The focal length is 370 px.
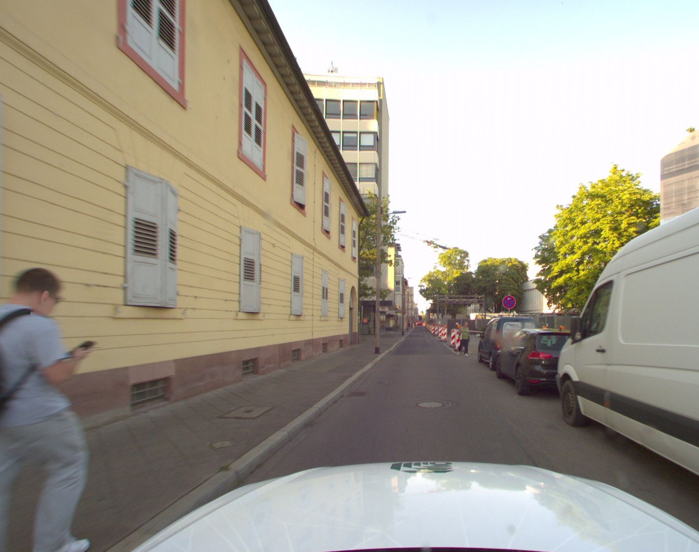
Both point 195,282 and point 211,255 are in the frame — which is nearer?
point 195,282

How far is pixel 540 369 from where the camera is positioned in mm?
6813

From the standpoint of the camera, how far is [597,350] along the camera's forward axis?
4169mm

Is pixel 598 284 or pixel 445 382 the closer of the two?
pixel 598 284

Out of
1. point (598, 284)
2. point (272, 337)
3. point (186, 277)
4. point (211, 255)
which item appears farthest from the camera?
point (272, 337)

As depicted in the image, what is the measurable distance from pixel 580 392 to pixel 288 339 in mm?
9466

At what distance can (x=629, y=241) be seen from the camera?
393 cm

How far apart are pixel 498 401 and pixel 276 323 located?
7.14m

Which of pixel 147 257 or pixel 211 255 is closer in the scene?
pixel 147 257

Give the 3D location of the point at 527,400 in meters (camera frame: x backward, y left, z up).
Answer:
(-6.74, -3.52, -2.42)

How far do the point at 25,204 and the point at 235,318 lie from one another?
188 inches

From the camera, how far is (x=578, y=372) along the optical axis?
15.6 ft

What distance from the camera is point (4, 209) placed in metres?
4.57

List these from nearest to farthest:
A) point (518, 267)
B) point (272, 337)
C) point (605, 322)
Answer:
point (605, 322)
point (272, 337)
point (518, 267)

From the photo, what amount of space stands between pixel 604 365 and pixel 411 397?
417cm

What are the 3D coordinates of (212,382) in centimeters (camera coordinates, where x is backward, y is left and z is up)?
(-818, 278, -221)

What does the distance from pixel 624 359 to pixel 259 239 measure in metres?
8.61

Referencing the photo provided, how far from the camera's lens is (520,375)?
7.23 metres

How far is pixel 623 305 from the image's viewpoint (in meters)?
3.71

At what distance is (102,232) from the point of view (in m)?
5.86

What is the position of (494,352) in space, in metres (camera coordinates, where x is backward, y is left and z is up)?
(-11.28, -4.67, -2.43)

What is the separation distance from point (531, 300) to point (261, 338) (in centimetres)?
6562

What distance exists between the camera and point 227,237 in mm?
9115
